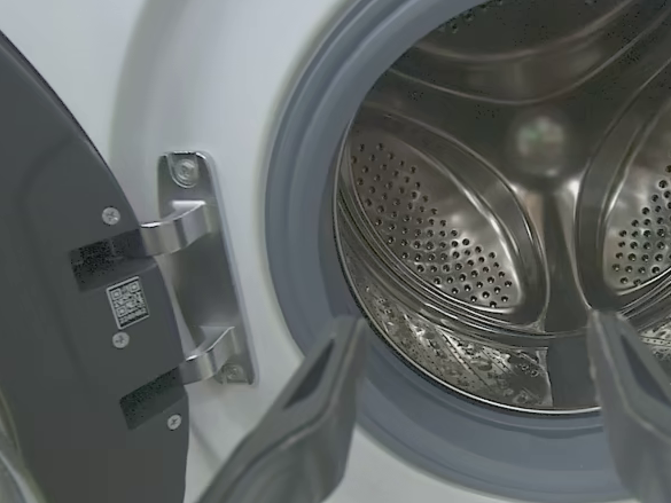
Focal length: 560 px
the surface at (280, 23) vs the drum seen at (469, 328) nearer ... surface at (280, 23)
